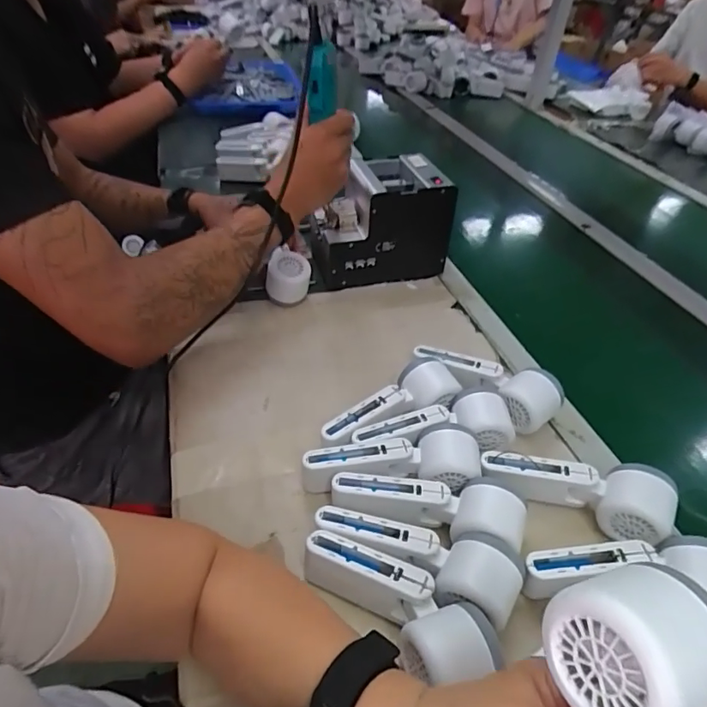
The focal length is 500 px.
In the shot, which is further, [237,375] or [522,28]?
[522,28]

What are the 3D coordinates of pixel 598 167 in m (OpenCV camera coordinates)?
(0.742, -0.562, 1.524)

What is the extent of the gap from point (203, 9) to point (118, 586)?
2.17 meters

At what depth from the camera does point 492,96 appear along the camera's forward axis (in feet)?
4.94

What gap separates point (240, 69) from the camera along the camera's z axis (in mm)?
1293

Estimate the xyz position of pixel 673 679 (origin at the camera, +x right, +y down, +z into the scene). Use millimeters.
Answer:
(120, 122, 185)

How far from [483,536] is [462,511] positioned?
3.1 centimetres

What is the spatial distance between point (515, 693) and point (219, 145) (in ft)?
3.33

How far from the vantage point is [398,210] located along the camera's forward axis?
660 millimetres

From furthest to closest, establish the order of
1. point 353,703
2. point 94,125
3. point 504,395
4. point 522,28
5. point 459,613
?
point 522,28, point 94,125, point 504,395, point 459,613, point 353,703

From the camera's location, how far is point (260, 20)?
5.946 feet

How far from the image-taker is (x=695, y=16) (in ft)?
4.94

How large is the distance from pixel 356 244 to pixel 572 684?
1.838 feet

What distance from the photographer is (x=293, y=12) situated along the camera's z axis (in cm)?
184.4

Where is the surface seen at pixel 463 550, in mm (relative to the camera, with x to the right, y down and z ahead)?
(88, 157, 394)

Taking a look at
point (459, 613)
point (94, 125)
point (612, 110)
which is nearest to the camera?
point (459, 613)

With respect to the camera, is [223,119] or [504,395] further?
[223,119]

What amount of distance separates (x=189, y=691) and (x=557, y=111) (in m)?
1.59

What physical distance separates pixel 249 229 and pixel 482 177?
89.0cm

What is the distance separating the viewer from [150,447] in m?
0.65

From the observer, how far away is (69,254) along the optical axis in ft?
1.42

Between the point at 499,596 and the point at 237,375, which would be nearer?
the point at 499,596

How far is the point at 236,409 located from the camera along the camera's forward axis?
1.764 feet
